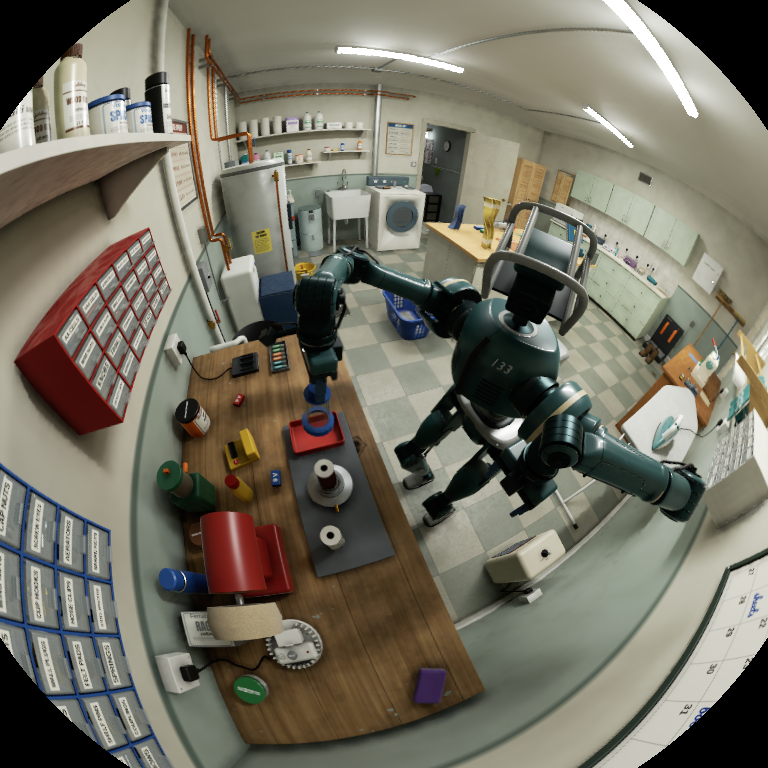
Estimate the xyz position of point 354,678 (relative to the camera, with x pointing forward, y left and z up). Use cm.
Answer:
(37.9, 6.9, -68.4)

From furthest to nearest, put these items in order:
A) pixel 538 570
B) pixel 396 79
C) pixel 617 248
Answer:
pixel 617 248 → pixel 396 79 → pixel 538 570

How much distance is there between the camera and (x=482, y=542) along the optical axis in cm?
137.3

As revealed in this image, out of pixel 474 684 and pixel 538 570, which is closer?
pixel 474 684

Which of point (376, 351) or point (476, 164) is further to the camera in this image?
point (476, 164)

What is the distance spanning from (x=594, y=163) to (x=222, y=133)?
541.0 cm

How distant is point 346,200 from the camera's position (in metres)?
3.109

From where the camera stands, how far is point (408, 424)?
1.897 metres

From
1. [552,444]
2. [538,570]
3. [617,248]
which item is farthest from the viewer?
[617,248]

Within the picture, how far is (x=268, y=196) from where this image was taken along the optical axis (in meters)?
1.629

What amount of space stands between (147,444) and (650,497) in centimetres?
107.0

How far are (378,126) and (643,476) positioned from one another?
14.878 ft

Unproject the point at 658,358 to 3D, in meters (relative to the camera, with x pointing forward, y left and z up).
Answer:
(2.628, -4.020, 0.373)

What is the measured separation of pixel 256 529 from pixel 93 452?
0.427 meters

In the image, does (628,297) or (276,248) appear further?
(628,297)

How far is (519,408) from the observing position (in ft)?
1.817

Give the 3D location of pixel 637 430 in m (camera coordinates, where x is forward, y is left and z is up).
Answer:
(0.869, -1.143, -0.210)

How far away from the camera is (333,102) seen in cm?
232.3

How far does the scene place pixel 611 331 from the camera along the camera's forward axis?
2992 millimetres

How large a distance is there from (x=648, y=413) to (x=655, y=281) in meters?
3.319

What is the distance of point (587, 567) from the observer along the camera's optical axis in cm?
84.6

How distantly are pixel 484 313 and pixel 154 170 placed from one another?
129.8 centimetres

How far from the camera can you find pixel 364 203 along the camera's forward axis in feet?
10.580
